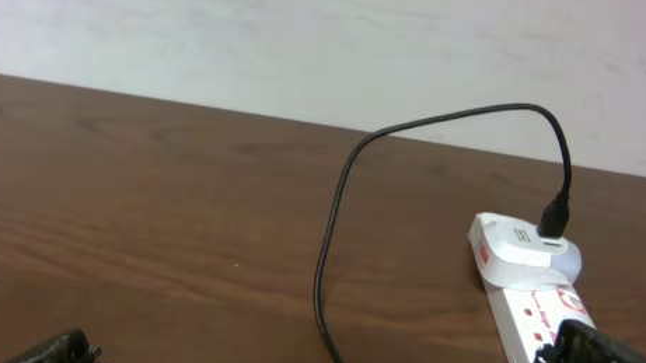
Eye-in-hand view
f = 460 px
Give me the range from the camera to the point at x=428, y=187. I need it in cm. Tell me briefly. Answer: The point at x=428, y=187 sits about 49.8 cm away.
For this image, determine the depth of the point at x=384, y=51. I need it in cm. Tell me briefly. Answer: Maybe 57.2 cm.
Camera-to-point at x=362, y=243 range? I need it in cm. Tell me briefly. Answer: That's 39.5 cm.
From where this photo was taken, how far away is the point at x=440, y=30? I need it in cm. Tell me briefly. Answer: Close to 55.4 cm.
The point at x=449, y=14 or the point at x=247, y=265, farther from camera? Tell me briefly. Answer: Looks like the point at x=449, y=14.
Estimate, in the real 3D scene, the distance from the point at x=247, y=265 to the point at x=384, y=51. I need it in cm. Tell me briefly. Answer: roughly 34.2 cm
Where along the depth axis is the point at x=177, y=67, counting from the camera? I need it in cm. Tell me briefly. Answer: Its depth is about 60.1 cm.
